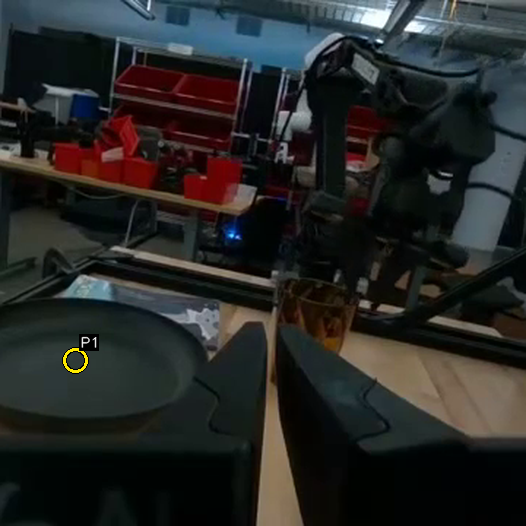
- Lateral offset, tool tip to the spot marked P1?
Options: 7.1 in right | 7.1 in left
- 7.1 in left
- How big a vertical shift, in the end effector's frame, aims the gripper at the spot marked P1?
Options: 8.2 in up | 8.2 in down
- 8.2 in down
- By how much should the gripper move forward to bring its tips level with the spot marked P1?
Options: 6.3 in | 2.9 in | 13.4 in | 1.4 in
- 13.4 in
